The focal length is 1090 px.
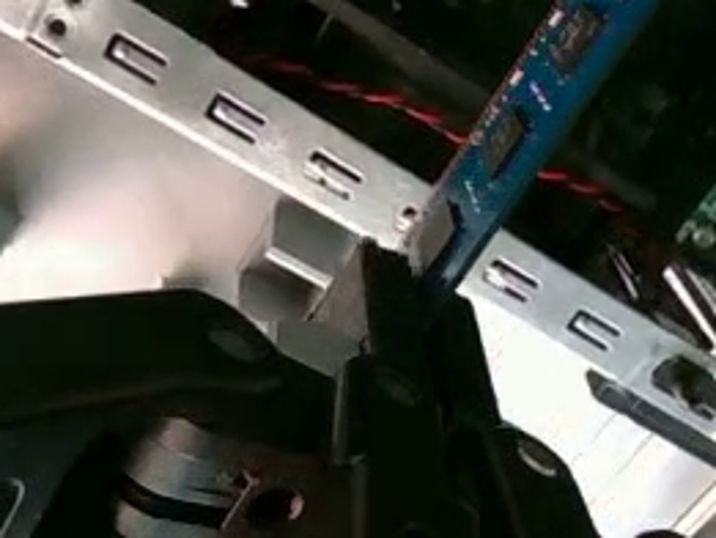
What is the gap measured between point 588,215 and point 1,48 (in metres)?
0.23

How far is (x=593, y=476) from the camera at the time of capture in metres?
0.45

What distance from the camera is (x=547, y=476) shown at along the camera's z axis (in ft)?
0.42

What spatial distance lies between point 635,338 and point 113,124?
22.0 centimetres

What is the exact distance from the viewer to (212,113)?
217 mm

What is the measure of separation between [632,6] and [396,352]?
54mm

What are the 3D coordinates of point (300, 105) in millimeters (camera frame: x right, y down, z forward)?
(-11, -31, 218)

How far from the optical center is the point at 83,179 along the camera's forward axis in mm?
395

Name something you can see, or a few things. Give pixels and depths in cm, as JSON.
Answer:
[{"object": "ram", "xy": [580, 20], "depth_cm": 15.4}]

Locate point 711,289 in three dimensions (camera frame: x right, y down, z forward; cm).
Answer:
(12.3, 0.8, 38.2)

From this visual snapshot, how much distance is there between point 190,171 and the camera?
1.296ft

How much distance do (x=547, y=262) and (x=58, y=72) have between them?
0.22 m

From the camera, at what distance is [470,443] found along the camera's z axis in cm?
13.3

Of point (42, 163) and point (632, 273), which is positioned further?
point (42, 163)

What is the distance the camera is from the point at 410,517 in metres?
0.10

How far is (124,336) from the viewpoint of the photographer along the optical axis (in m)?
0.11

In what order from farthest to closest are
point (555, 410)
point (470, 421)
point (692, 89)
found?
point (555, 410) → point (692, 89) → point (470, 421)

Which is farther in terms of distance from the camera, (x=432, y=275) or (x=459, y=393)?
(x=432, y=275)
